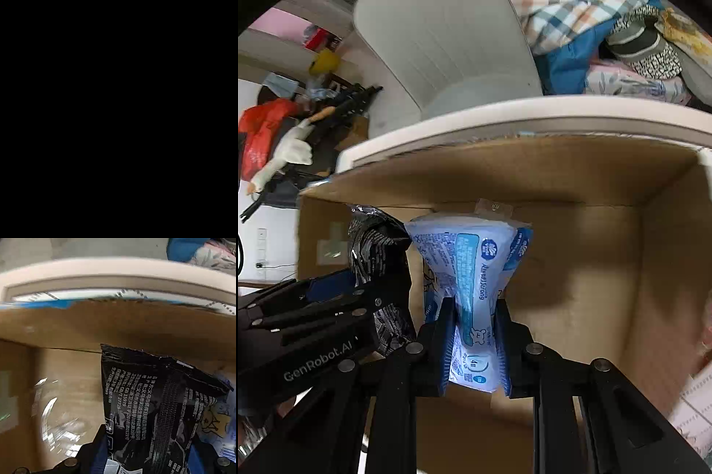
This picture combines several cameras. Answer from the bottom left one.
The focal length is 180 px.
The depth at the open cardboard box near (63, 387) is 18.6 centimetres.
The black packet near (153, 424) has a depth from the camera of 9.6 centimetres.
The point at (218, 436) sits 10.8 centimetres from the camera.
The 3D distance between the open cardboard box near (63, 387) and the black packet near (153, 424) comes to 12.2 centimetres.
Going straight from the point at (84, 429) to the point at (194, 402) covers 13.7 centimetres.
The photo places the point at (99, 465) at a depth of 8.0 centimetres.
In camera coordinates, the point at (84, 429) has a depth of 18.2 centimetres.
